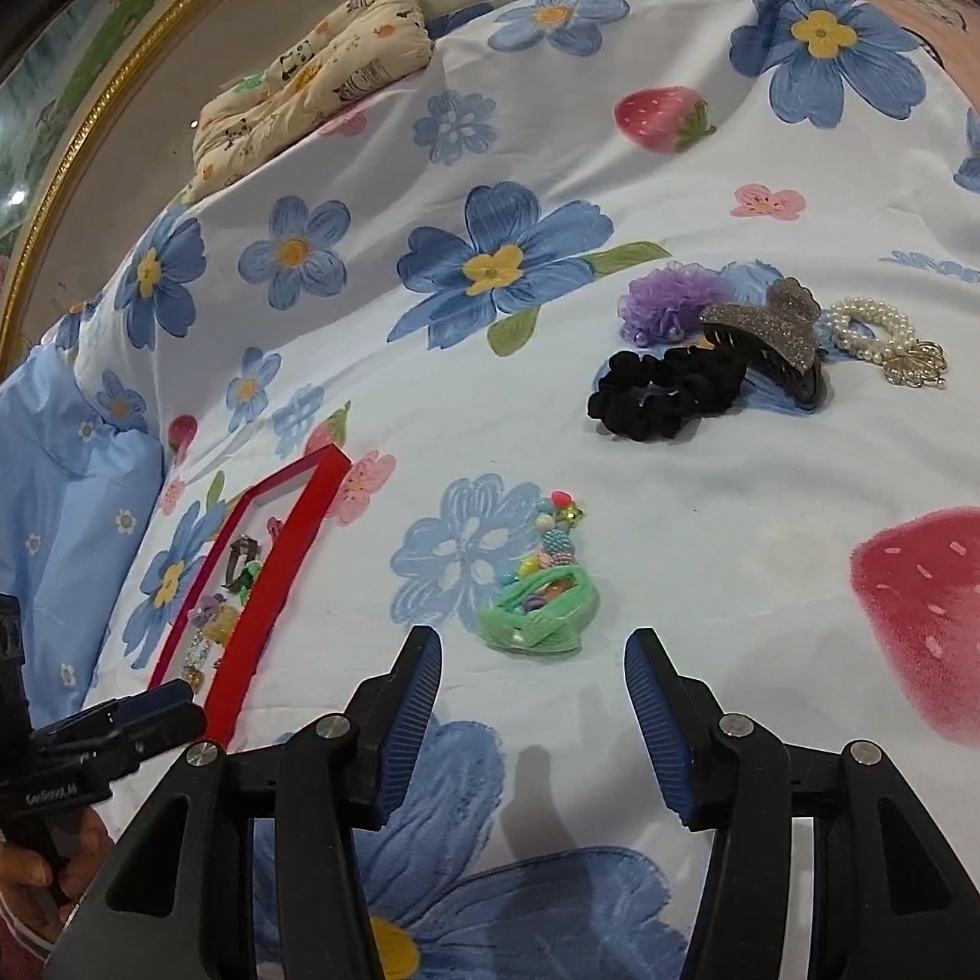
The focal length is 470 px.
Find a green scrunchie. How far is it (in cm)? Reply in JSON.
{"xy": [554, 627], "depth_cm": 18.2}
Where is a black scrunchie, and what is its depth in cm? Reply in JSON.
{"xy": [692, 382], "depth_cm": 21.3}
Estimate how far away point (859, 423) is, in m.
0.178
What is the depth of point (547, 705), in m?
0.173
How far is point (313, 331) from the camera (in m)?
0.578
